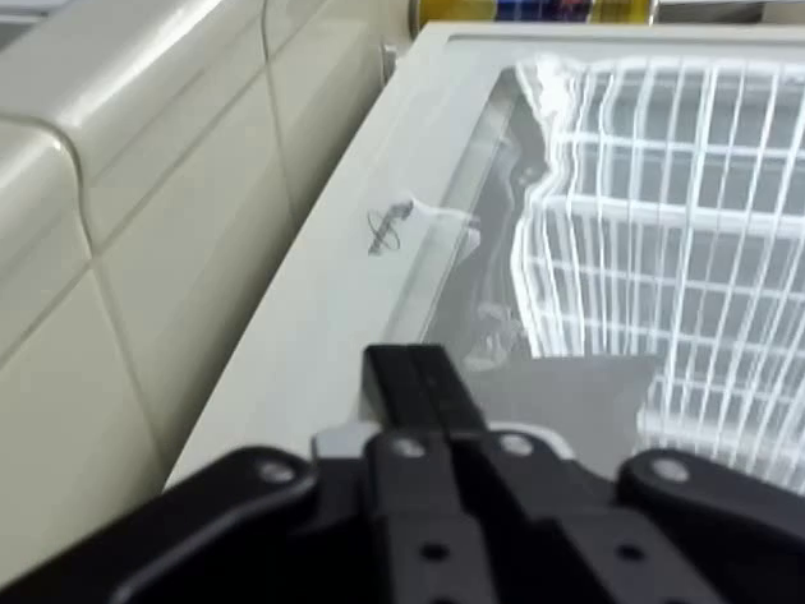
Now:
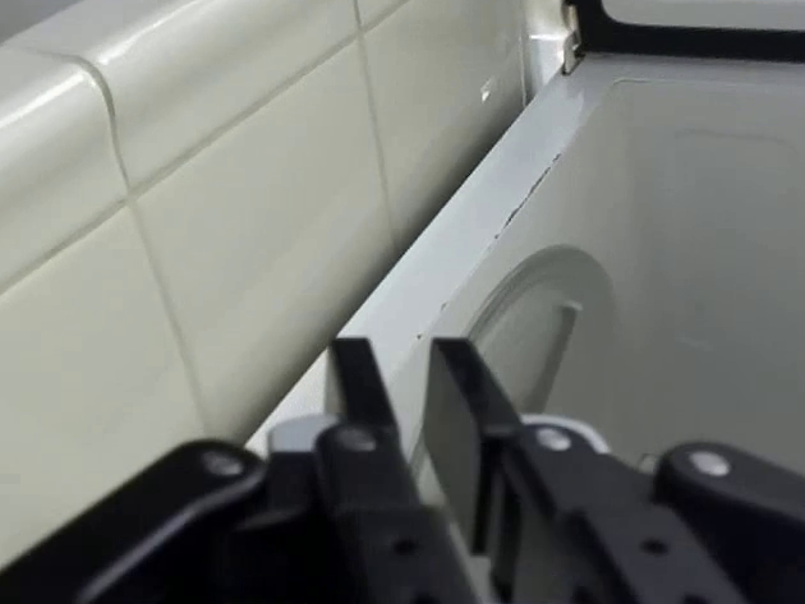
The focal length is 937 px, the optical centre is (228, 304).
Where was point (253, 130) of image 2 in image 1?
[191, 172]
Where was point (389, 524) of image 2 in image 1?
on the gripper
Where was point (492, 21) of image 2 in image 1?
[361, 37]
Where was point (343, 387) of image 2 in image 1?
on the gripper
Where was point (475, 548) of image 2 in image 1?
on the gripper
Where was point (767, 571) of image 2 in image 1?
on the gripper
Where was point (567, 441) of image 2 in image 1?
on the gripper
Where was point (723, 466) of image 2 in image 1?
on the gripper
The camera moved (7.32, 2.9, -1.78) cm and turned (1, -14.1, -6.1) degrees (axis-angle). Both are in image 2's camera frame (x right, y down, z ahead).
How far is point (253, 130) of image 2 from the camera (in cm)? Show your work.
Same point in image 1: (191, 172)
Lens distortion: small
Corrected for the turn = (191, 172) rotated by (-1, 14.1, 6.1) degrees = (438, 195)
Shift in x = 438 - 253 = 185 px
Pixels from centre = 438 - 228 = 210 px
Depth = (focal length * move right - pixels from centre * move ahead) / shift = (937 * 7.32 - 210 * (-1.78)) / 185 = (6858.84 - (-373.8)) / 185 = 7232.64 / 185 = 39.1 cm
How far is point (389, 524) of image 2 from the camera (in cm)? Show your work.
Same point in image 1: it moves with the camera, so can't triangulate
Estimated depth: about 10.1 cm
